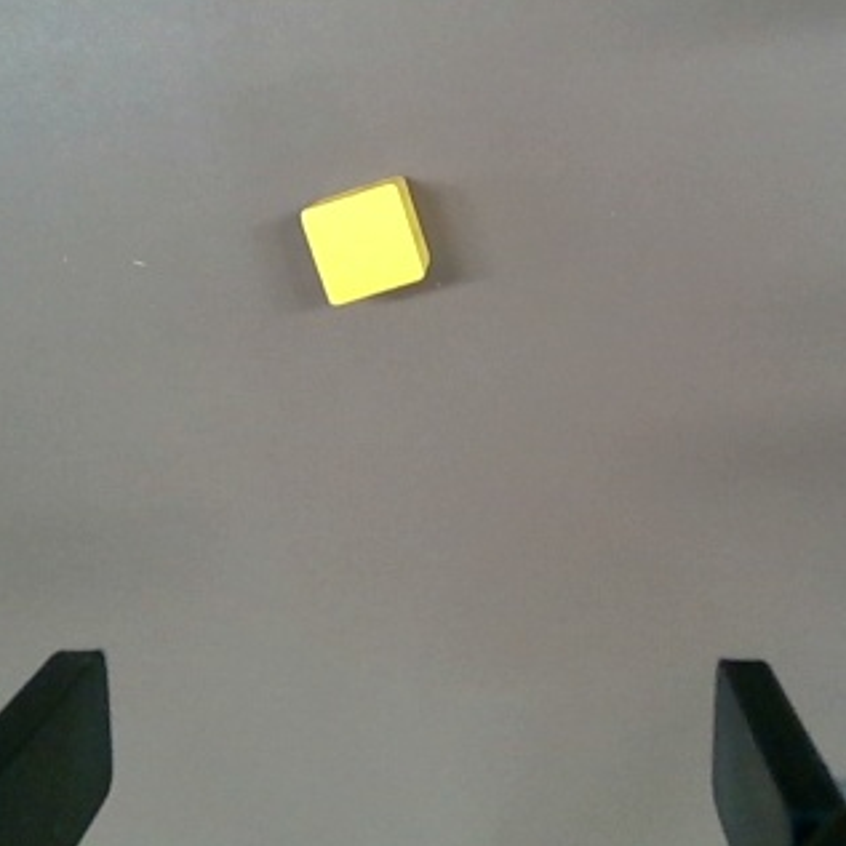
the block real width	5.7 cm
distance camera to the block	49.7 cm
